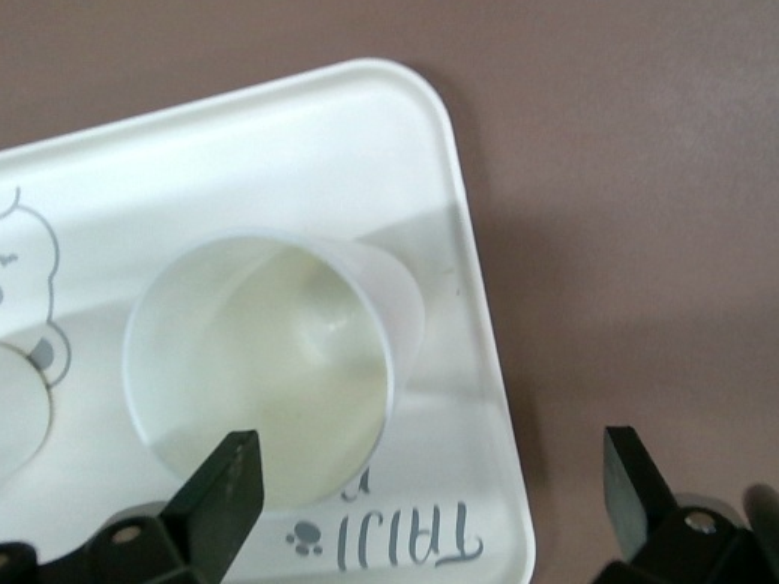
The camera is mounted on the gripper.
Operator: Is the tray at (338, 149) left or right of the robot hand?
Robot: Left
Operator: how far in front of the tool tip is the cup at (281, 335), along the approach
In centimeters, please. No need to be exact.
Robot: 7 cm
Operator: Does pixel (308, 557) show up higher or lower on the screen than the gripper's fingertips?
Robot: Lower
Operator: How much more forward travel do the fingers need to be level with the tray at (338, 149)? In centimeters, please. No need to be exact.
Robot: 8 cm
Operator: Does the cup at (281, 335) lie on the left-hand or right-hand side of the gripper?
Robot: Left
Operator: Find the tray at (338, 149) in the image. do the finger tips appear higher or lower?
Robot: Lower
